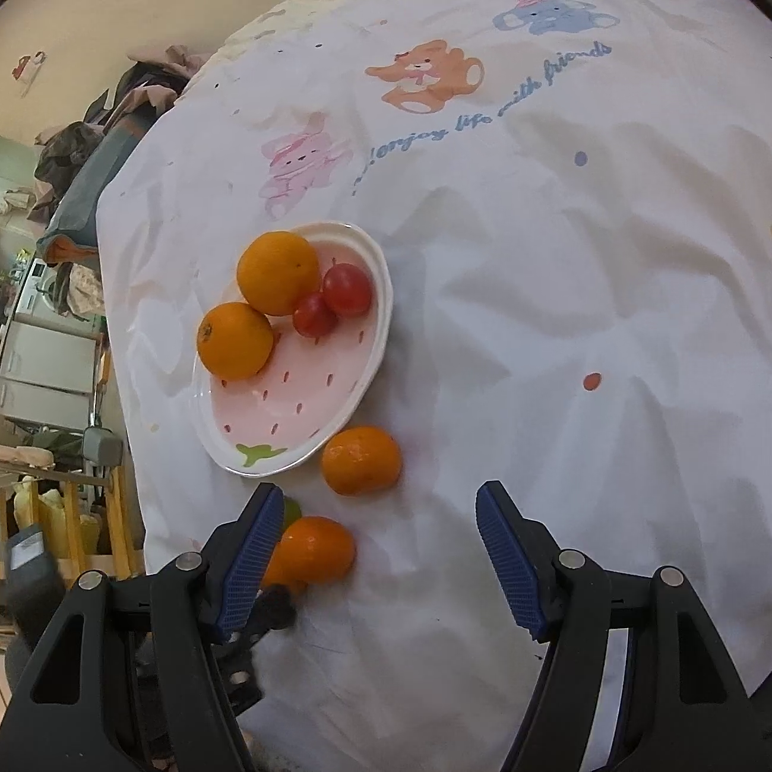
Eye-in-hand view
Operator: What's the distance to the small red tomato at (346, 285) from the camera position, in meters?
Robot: 0.223 m
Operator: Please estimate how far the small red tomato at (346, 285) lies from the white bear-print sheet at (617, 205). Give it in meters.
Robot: 0.171 m
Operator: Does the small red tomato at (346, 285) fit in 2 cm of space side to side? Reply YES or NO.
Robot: NO
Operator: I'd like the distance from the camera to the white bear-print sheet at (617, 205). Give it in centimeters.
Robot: 14.8 cm
